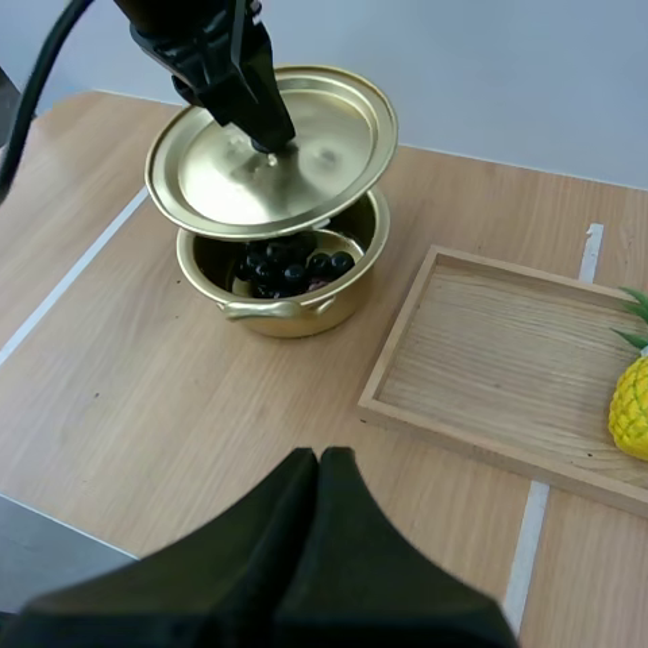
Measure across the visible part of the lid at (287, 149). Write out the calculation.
Real size ≈ 16.9 cm
Edge pixels: (158, 206), (390, 105)
Size in pixels = sqrt((390 - 158)^2 + (206 - 105)^2) = 253 px
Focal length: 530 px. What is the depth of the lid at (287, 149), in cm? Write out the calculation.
Depth = focal length * real size / size in pixels = 530 * 16.9 / 253 = 35.4 cm
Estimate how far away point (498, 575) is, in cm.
31.6
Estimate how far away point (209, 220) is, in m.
0.330
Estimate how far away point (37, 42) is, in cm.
61.5
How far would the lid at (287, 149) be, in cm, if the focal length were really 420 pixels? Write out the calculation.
Depth = focal length * real size / size in pixels = 420 * 16.9 / 253 = 28.1 cm
